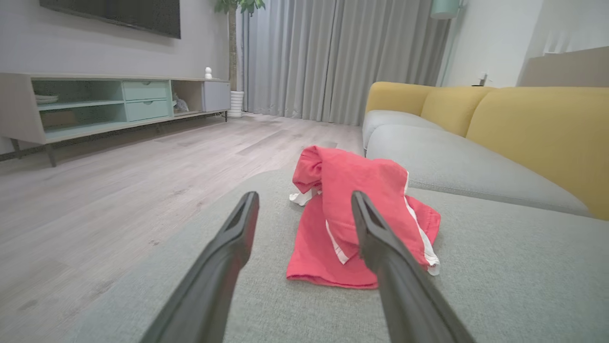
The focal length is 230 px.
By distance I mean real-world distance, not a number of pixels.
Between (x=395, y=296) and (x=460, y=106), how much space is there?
6.567 ft

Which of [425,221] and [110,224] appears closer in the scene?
[425,221]

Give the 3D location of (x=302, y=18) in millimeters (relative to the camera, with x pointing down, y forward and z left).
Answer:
(-2380, 3304, 34)

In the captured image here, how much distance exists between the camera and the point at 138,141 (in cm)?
186.3

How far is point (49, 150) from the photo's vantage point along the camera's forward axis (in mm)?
1241

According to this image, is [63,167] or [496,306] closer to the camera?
[496,306]

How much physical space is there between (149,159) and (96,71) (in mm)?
889

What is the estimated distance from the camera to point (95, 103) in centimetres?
143.7

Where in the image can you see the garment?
(352, 214)

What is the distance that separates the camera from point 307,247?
266mm

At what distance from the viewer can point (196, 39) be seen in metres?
2.622

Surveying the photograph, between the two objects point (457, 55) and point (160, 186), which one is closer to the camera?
point (160, 186)

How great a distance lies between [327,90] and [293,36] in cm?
93.4

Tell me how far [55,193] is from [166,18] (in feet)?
6.252

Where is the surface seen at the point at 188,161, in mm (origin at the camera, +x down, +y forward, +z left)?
(-145, 1567, 791)

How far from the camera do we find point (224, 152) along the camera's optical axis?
1.811 m

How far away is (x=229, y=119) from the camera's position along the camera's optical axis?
315.1 centimetres

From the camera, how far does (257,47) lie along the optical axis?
3.559 m
